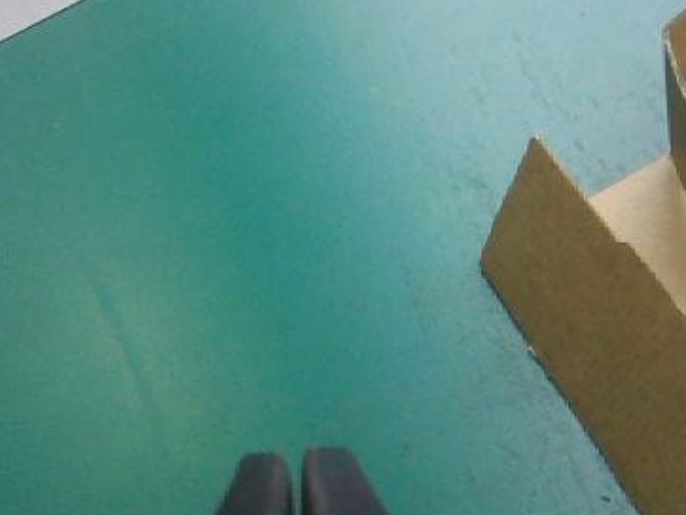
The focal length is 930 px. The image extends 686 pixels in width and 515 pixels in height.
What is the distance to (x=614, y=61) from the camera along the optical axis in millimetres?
515

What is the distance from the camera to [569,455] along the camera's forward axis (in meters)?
0.438

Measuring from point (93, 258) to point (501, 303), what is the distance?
252 millimetres

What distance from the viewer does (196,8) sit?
631 mm

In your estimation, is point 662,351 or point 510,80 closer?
point 662,351

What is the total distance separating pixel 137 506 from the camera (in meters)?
0.494

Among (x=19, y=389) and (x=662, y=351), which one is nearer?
(x=662, y=351)

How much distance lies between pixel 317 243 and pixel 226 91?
0.132 meters

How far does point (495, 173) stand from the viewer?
0.509m

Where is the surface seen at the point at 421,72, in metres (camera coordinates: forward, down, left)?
(0.551, -0.107, -0.045)

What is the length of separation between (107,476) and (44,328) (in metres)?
0.108

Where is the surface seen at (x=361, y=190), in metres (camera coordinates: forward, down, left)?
(0.531, -0.038, -0.010)

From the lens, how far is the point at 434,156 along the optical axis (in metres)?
0.525

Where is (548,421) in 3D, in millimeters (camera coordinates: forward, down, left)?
(447, 77, -96)

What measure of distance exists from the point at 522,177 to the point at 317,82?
18.5 centimetres

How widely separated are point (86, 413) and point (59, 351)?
0.046 metres

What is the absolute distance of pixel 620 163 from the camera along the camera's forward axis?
489 millimetres

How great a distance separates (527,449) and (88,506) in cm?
23.7

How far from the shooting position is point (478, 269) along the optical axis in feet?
1.607

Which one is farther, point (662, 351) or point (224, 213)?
point (224, 213)

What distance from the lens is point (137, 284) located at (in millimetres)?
552
